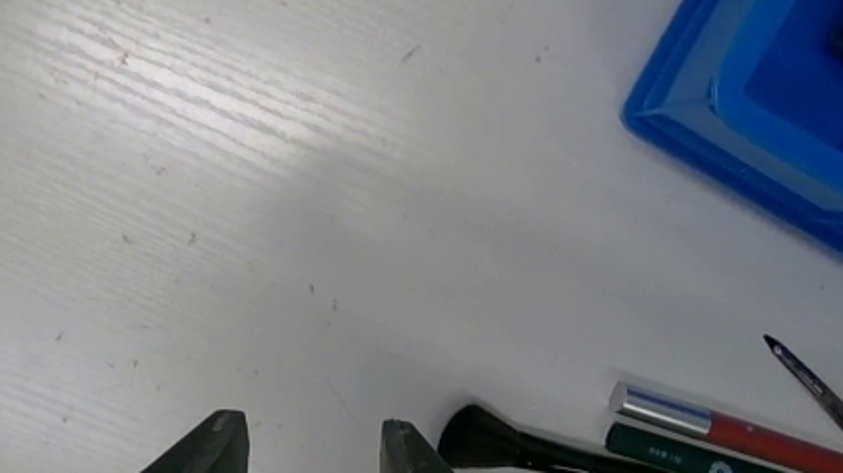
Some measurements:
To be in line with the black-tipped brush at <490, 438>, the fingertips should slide 6.8 cm to the right.
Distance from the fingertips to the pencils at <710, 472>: 24.7 cm.
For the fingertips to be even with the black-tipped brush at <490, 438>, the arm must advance 9.6 cm.
